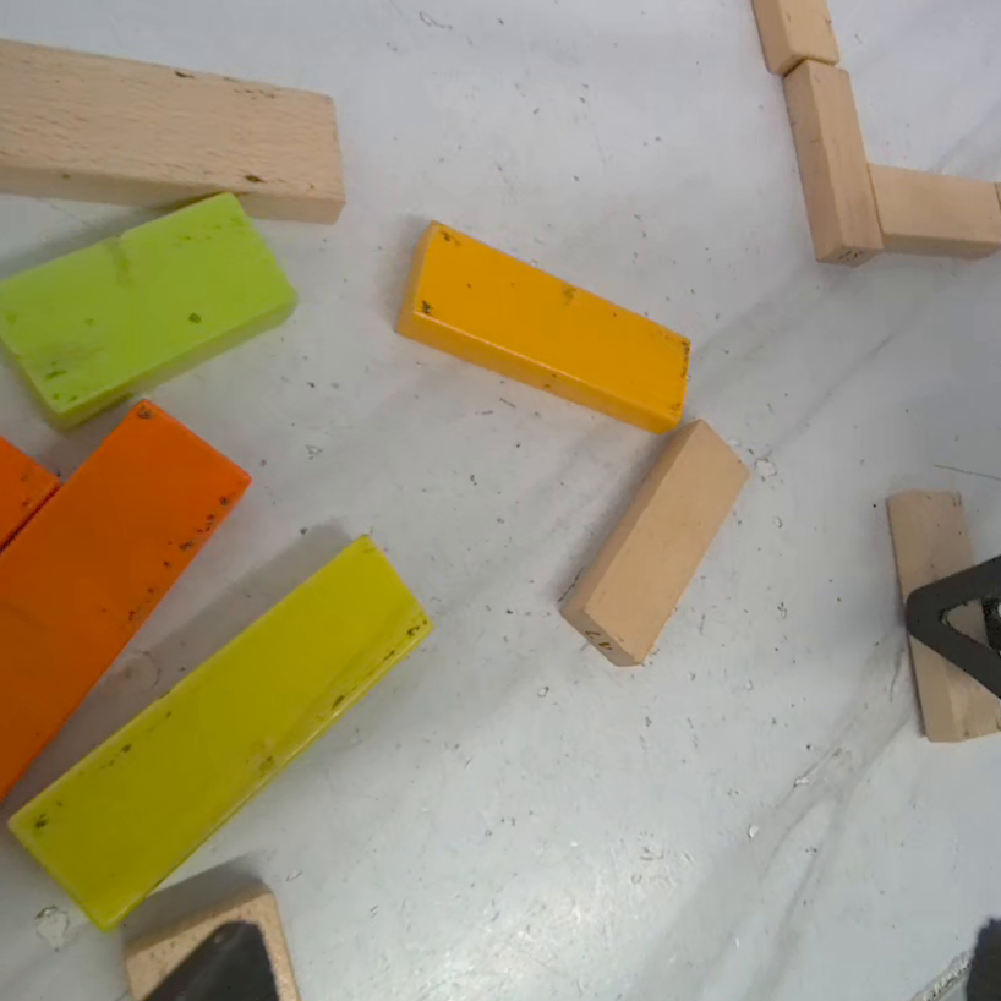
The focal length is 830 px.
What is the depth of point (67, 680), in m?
0.17
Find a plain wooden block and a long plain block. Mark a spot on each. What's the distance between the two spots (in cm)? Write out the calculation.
Plain wooden block: pixel (645, 567), depth ≈ 24.7 cm
Long plain block: pixel (33, 118), depth ≈ 18.4 cm
Difference in the image plane ≈ 17.2 cm
Depth difference = 24.7 - 18.4 = 6.3 cm
Total distance = √(difference in the image plane² + depth difference²) = √(17.2² + 6.3²) = 18.3 cm
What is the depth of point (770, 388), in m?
0.31
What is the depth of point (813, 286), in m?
0.33
